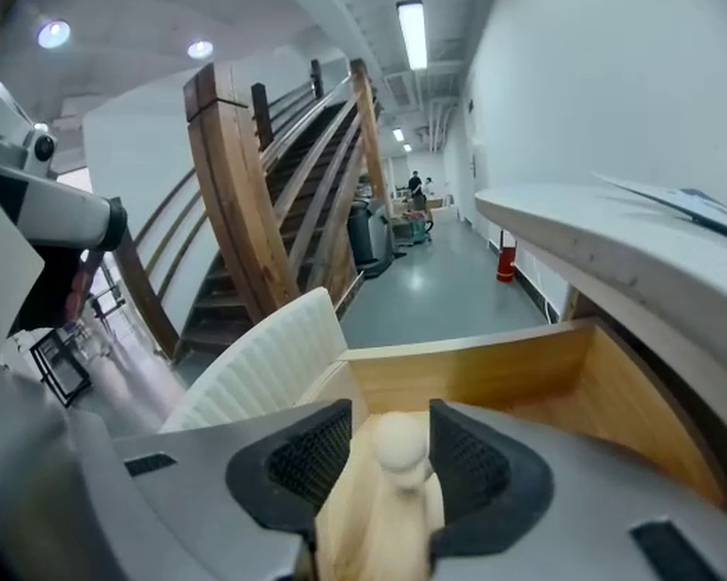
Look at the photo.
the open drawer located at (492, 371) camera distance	0.18 m
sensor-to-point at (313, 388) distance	0.18 m
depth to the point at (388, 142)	3.81 m
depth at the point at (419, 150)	3.78 m
